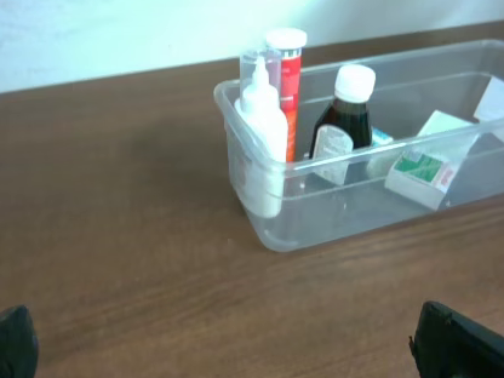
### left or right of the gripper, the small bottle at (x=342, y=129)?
Right, judging by the image.

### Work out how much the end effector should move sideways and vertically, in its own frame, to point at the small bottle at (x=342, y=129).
You'd move 97 millimeters right and 32 millimeters down.

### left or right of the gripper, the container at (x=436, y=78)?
Right, judging by the image.

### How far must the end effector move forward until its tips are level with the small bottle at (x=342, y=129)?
Around 254 millimeters to go.

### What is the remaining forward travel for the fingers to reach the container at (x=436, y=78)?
350 millimeters.

